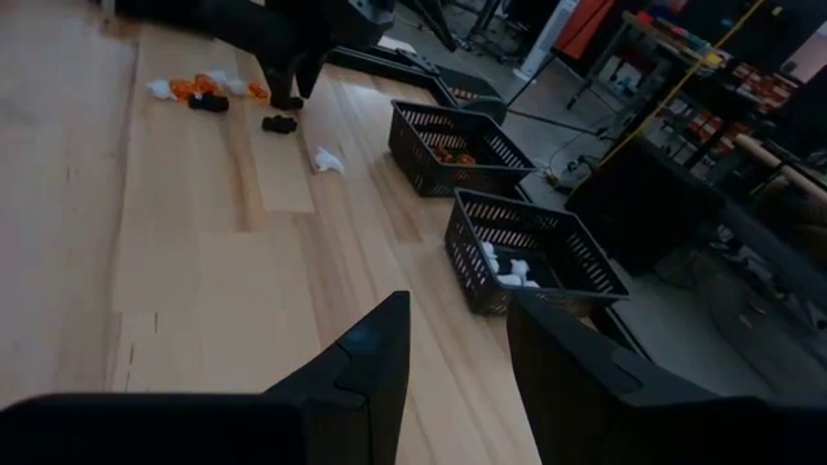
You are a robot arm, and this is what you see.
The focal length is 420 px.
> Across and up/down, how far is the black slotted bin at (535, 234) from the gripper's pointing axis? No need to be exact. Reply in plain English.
The sideways and vertical offset from the gripper's axis to the black slotted bin at (535, 234) is 113 mm right and 101 mm down.
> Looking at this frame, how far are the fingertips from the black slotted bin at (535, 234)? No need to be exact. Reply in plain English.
The gap between the jaw tips and the black slotted bin at (535, 234) is about 353 mm.
